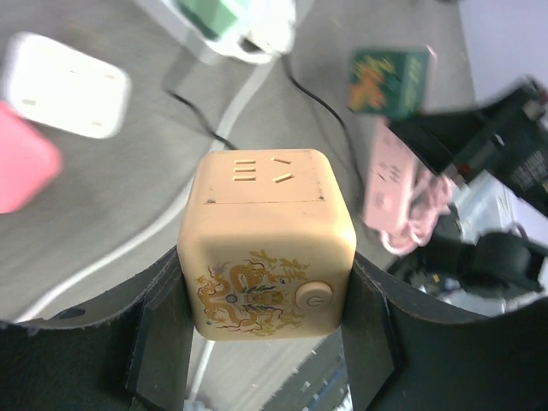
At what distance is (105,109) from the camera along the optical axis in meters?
0.239

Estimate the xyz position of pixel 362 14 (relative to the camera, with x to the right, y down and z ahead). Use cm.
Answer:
(10.7, -23.5, 40.4)

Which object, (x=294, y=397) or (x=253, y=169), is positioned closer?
(x=253, y=169)

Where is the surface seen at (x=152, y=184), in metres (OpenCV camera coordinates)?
(-0.101, -0.019, 0.279)

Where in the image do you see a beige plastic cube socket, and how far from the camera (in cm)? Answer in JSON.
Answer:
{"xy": [266, 244], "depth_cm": 10.2}

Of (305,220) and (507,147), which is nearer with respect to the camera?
(305,220)

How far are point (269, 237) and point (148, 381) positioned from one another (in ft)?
0.160

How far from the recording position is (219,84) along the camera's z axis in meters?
0.305

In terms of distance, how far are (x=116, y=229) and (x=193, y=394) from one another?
0.579 feet

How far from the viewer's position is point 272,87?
1.111 feet

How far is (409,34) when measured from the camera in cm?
46.3

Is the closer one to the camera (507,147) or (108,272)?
(108,272)

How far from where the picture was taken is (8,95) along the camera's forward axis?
0.681 feet

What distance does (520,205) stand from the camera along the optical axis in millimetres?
705

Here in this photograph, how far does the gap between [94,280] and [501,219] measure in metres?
0.803

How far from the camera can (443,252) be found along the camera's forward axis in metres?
0.485

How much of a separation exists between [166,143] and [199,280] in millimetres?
203

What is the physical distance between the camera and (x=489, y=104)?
10.98 inches
